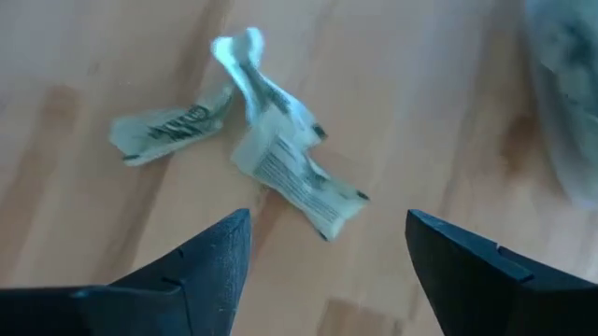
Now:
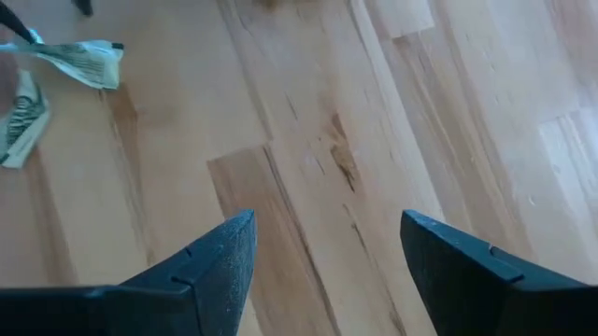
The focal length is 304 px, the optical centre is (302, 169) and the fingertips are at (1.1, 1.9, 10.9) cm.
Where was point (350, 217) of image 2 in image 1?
out of view
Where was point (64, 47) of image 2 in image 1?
[272, 93]
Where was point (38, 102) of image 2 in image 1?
[211, 118]
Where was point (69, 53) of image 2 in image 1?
[270, 101]
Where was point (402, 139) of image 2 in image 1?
out of view
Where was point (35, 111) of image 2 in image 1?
[201, 125]
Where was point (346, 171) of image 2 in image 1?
out of view
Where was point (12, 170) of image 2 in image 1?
[130, 168]
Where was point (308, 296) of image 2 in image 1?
out of view
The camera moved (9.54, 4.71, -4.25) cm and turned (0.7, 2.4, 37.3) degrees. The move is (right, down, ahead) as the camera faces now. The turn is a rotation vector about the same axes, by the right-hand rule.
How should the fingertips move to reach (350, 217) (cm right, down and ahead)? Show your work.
Match in image 1: out of view, so can't triangulate
Depth ≈ 19.1 cm
Right of the camera = (x - centre x) · depth / focal length = (350 - 302) · 19.1 / 304 = 3.0 cm
Down from the camera = (y - centre y) · depth / focal length = (217 - 169) · 19.1 / 304 = 3.0 cm
From the fingertips = (right, down, depth) - fingertips = (3.0, 3.0, 19.1) - (1.1, 1.9, 10.9) = (1.9, 1.1, 8.2) cm
Would closing now pinch that exact spot? no
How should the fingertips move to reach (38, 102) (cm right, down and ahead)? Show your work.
Match in image 1: (211, 118)
Lens distortion: small
Corrected for the turn = (211, 118) rotated by (-0.7, -2.4, -37.3) degrees = (186, 191)
Disparity in x = 186 - 38 = 148 px
Pixels from centre = 186 - 302 = -116 px
Depth = (focal length · move right - pixels from centre · move ahead) / disparity = (304 · 9.54 - (-116) · (-4.25)) / 148 = (2900.16 - 493) / 148 = 2407.16 / 148 = 16.3 cm
Right of the camera ≈ -14.4 cm
Down from the camera ≈ -3.7 cm
From the fingertips = (right, down, depth) - fingertips = (-14.4, -3.7, 16.3) - (1.1, 1.9, 10.9) = (-15.5, -5.6, 5.4) cm
Would closing now pinch that exact spot? no
